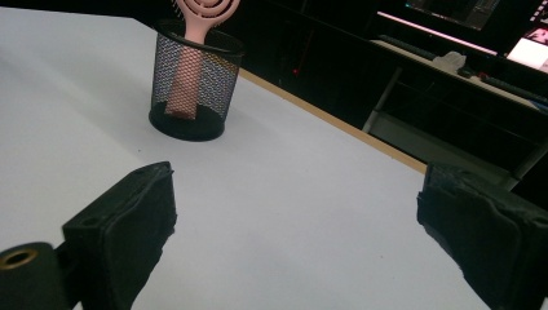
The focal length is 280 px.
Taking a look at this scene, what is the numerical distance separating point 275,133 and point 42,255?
32.4cm

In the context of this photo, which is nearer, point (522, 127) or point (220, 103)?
point (220, 103)

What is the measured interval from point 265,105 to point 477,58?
1401mm

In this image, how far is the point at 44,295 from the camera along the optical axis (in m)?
0.047

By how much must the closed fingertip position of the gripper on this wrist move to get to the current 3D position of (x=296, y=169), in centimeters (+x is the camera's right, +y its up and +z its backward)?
(1.7, -0.7, -19.7)

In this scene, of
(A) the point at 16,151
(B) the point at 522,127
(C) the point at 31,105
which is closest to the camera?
(A) the point at 16,151

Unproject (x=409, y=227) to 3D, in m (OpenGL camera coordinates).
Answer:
(0.139, -0.073, -0.284)

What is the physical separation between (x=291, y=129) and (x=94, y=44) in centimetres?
33.0

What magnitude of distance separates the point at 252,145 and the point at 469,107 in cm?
156.6

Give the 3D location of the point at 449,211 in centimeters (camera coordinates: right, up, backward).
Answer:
(4.9, -1.5, -7.7)

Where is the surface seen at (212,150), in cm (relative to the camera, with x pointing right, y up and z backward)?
(-6.2, 0.6, -29.1)

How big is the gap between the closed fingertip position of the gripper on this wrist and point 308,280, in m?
0.115

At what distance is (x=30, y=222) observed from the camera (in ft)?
0.548

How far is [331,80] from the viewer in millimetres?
1798

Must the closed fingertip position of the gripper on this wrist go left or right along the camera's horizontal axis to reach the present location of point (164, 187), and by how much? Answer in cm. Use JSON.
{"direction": "left", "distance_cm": 4.0}

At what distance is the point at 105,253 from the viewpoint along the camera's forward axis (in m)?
0.056

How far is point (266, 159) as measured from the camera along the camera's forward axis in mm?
309

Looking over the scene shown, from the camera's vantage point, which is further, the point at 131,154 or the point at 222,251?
the point at 131,154

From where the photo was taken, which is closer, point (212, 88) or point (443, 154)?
point (212, 88)

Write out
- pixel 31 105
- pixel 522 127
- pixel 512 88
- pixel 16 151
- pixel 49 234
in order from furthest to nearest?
pixel 522 127 > pixel 512 88 > pixel 31 105 > pixel 16 151 > pixel 49 234

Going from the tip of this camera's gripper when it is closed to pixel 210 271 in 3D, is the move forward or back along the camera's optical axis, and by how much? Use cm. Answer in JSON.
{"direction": "forward", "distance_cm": 6.4}

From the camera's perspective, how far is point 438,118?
1550 mm

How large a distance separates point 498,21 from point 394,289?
5.173 feet

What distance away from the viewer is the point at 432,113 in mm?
1562

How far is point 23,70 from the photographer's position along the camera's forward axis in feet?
0.996

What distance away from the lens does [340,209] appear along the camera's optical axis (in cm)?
27.4

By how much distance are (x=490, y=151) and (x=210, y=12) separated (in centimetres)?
167.8
